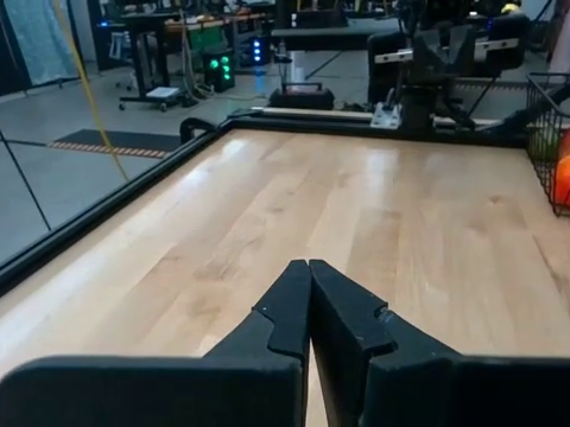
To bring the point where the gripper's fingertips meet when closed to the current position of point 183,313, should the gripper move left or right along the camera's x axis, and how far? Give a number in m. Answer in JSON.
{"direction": "left", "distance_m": 0.095}

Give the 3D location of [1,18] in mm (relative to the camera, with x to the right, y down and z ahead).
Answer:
(-3744, -2583, 4942)

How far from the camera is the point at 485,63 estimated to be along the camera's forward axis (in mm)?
501

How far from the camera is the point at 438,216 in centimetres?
46.9

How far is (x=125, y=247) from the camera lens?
1.395 feet

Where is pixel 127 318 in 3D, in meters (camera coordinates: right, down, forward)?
(-0.137, 0.091, 0.328)

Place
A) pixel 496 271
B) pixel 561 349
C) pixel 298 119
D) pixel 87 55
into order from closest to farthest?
pixel 561 349, pixel 496 271, pixel 298 119, pixel 87 55

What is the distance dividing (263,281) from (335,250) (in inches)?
3.51

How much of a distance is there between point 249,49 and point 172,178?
5495 mm

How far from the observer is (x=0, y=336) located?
0.312 metres

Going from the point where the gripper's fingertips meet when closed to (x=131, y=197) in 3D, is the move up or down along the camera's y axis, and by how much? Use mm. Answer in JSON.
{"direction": "up", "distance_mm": 42}

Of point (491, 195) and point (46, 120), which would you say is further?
point (46, 120)

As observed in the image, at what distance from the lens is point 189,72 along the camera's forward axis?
477.4 centimetres

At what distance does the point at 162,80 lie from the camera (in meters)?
4.912

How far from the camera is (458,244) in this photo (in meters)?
0.416

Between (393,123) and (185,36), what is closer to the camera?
(393,123)

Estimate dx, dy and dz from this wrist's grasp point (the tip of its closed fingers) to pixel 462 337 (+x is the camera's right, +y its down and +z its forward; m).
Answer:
(0.132, 0.077, 0.194)

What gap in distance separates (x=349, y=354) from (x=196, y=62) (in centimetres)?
534.6

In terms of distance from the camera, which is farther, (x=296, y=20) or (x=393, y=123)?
(x=296, y=20)

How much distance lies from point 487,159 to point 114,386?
0.694 metres

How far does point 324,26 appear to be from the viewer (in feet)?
4.411

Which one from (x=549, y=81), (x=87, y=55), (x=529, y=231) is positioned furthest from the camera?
(x=87, y=55)

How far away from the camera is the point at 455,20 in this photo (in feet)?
1.625

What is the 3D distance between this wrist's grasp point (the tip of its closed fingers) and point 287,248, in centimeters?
30.7

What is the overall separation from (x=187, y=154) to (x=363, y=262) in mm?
388

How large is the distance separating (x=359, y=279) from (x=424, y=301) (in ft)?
0.201

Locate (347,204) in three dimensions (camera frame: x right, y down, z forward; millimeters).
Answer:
(80, -11, 502)
